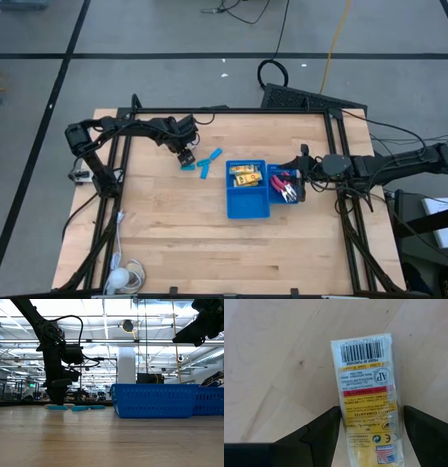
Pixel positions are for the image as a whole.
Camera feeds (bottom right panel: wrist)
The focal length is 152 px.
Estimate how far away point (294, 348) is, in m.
0.095
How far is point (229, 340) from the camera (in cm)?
9.6
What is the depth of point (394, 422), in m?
0.091
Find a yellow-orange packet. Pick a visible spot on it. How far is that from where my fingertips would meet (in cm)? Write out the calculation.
Where the fingertips would meet: pixel (371, 410), depth ≈ 11.0 cm
Yellow-orange packet: pixel (365, 378), depth ≈ 8.9 cm
Forward = object depth − fingertip depth = 8.9 − 11.0 = -2.1 cm
Right of the fingertips ≈ -0.5 cm
Down from the fingertips ≈ -2.2 cm
Total distance = √(forward² + right² + down²) = √((-2.1)² + (-0.5)² + (-2.2)²) = 3.1 cm
